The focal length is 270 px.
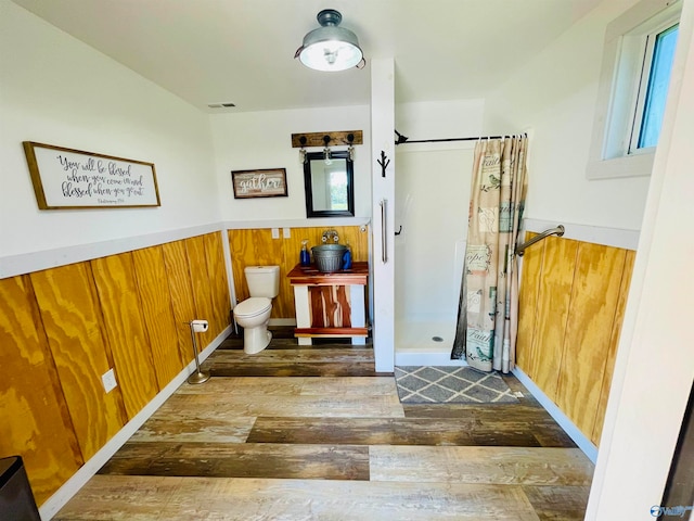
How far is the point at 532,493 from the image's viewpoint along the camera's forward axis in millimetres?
1238

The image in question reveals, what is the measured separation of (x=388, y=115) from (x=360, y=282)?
1338 millimetres

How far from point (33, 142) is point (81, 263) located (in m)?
0.57

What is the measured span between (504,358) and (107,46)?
3190 mm

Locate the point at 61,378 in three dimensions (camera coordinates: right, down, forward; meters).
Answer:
(-1.34, 0.55, 1.26)

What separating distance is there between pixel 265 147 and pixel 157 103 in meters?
0.92

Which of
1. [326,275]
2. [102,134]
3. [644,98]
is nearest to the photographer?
[644,98]

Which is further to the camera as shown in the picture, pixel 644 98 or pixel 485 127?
pixel 485 127

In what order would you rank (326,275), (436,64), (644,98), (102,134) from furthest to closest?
(326,275) > (436,64) > (102,134) > (644,98)

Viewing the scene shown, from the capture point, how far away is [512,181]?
1859mm

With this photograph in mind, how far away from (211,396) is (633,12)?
10.2ft

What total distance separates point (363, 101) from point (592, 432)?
9.20 ft

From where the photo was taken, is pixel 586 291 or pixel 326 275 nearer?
pixel 586 291

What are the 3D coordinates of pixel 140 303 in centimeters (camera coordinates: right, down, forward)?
(-132, 27, 173)

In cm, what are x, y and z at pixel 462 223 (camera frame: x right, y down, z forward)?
(118, -38, 276)

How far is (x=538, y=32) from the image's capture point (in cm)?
150

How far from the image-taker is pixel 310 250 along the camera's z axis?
283 centimetres

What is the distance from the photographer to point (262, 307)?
2.46 m

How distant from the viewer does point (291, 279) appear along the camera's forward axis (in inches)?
96.7

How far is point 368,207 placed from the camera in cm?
277

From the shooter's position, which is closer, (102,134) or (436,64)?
(102,134)

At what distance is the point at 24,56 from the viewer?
46.4 inches

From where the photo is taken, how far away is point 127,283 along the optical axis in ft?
5.38
